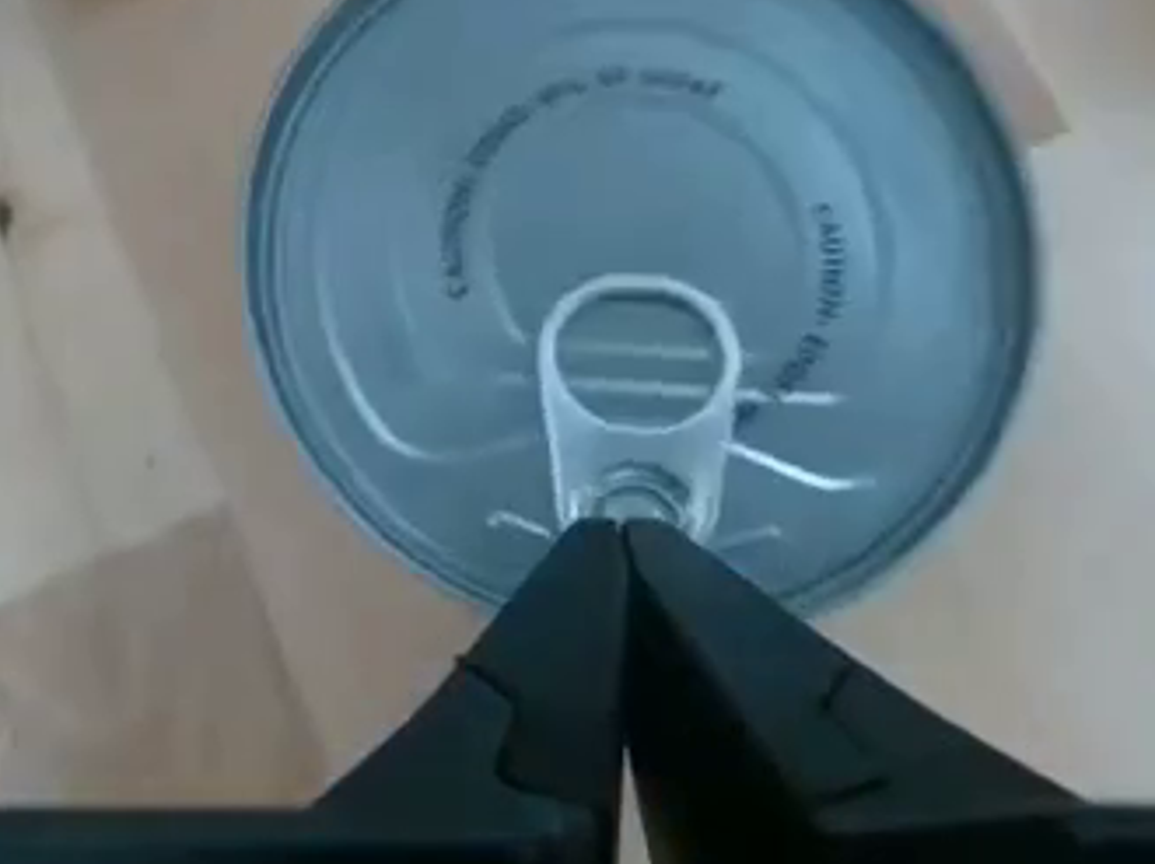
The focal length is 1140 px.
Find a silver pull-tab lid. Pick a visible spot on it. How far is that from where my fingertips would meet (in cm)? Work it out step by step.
Where the fingertips would meet: pixel (634, 551), depth ≈ 11.0 cm
Silver pull-tab lid: pixel (635, 470), depth ≈ 13.0 cm
Forward = object depth - fingertip depth = 13.0 - 11.0 = 2.0 cm
Right of the fingertips ≈ 0.2 cm
Down from the fingertips ≈ -0.6 cm
Total distance = √(forward² + right² + down²) = √(2.0² + 0.2² + (-0.6)²) = 2.1 cm
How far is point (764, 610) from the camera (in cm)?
8.4
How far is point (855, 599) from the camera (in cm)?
13.5
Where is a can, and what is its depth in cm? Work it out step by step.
Position in the image: (628, 82)
Opposite edges: (246, 237), (1033, 255)
Size in pixels = √((1033 - 246)² + (255 - 237)²) = 787 px
Physical size ≈ 9.9 cm
Depth = focal length · physical size / size in pixels = 1140 · 9.9 / 787 = 14.3 cm
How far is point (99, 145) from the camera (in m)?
0.157
